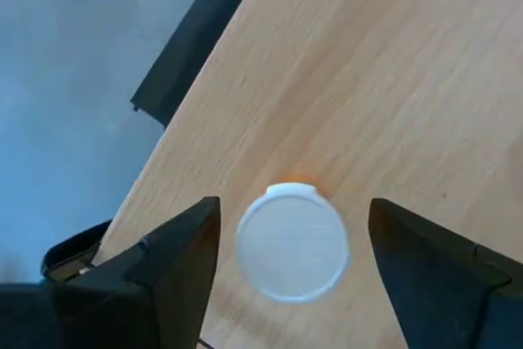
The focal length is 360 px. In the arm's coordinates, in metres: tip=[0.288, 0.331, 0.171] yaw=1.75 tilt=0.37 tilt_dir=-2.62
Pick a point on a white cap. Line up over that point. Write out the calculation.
White cap: at (292, 241)
Spot straight below the gripper: (302, 215)
Offset right in the picture ~ -0.001 m
Offset up in the picture ~ -0.001 m
Picture right, in the arm's axes = (cos(yaw), sin(yaw)) = (cos(1.75), sin(1.75)) = (-0.178, 0.984)
Picture up, in the arm's axes = (-sin(yaw), cos(yaw)) = (-0.984, -0.178)
Move = offset right * picture right + offset up * picture up = -0.001 * (-0.178, 0.984) + (-0.001) * (-0.984, -0.178) = (0.001, -0.001) m
Target = tip + move = (0.288, 0.331) + (0.001, -0.001) = (0.289, 0.330) m
Length of the move = sqrt(0.001**2 + (-0.001)**2) = 0.001 m
Lined up already (within 0.02 m)? 0.001 < 0.02, so yes
